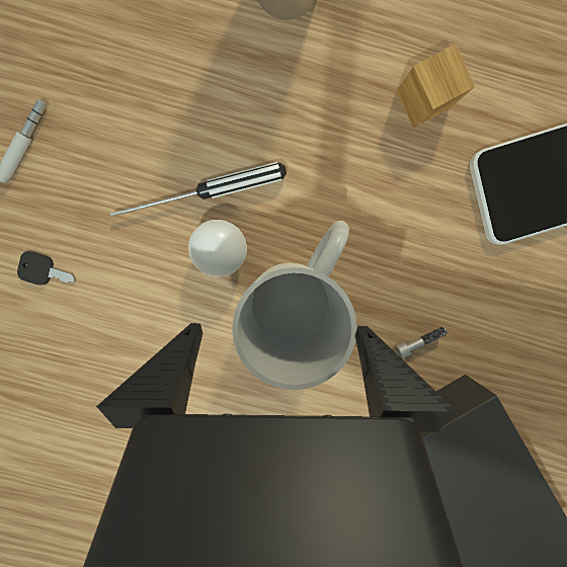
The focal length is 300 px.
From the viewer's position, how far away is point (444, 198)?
0.246 metres

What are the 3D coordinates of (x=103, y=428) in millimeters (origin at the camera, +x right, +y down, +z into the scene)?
(-157, 127, 263)

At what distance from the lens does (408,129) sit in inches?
9.45

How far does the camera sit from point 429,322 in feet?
0.838

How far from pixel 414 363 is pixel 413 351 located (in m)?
0.011

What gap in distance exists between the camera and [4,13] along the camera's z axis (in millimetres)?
230

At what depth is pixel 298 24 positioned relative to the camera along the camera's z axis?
0.762ft

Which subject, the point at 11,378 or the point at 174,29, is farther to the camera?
the point at 11,378

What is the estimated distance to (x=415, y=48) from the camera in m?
0.234

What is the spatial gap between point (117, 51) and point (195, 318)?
0.217 meters

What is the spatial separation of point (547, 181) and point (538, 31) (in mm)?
116

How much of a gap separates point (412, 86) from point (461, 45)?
2.57 inches

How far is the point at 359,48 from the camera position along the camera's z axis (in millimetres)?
234

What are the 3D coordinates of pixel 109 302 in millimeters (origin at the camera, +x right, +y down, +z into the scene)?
(-145, 16, 252)

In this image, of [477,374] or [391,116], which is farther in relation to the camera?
[477,374]

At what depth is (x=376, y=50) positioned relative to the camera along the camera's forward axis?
23.4 centimetres

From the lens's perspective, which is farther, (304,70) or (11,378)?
(11,378)
